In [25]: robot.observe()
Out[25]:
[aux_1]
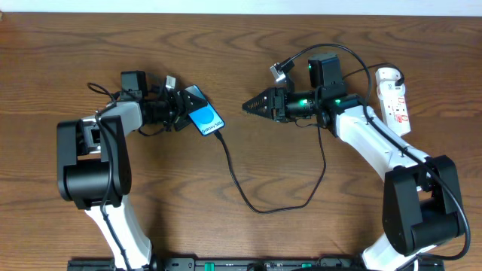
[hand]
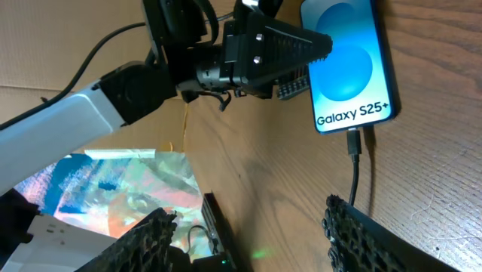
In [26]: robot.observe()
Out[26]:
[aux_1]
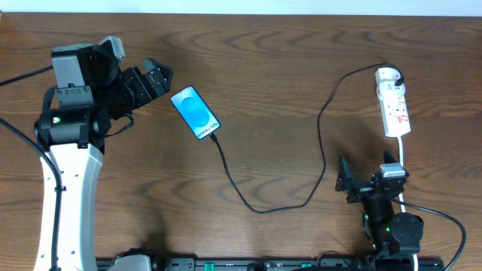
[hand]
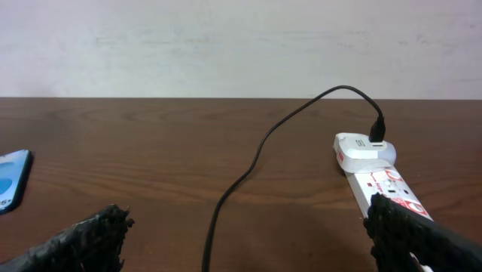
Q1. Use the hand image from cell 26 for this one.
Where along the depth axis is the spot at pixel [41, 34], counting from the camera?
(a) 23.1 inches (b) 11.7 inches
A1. a

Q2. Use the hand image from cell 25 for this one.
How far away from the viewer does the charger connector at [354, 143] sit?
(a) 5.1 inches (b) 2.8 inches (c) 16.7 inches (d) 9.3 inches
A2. d

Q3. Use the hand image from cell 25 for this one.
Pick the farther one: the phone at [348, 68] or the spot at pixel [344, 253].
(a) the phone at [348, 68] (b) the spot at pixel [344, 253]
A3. a

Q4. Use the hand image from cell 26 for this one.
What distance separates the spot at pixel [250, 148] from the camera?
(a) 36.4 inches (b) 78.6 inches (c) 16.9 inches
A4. c

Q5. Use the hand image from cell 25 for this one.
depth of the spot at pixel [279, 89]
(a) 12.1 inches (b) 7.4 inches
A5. a

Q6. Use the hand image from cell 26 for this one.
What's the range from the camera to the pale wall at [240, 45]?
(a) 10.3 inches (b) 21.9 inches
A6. b

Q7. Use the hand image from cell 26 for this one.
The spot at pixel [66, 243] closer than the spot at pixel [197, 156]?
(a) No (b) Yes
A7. b

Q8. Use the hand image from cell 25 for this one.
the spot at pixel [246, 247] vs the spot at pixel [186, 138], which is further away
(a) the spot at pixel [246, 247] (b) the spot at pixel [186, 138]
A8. b

